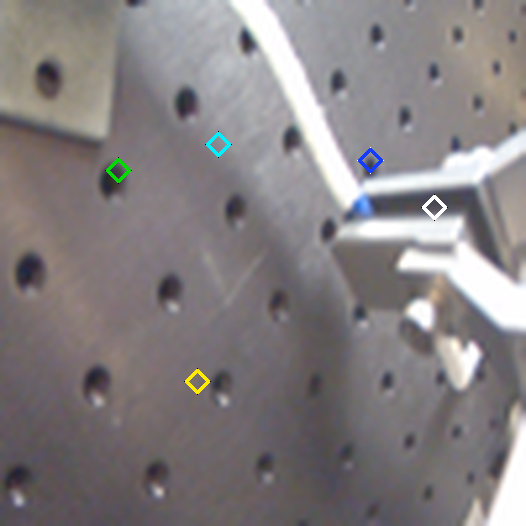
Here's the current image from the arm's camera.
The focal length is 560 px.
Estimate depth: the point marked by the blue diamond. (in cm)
17.8cm.
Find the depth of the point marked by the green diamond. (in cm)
12.4cm.
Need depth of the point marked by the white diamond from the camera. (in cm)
12.2cm.
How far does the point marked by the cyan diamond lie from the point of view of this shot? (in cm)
13.7cm.
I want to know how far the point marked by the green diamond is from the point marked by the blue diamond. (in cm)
8.8cm.
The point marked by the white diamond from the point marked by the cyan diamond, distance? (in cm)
5.4cm.
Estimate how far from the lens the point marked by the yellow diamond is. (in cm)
13.6cm.
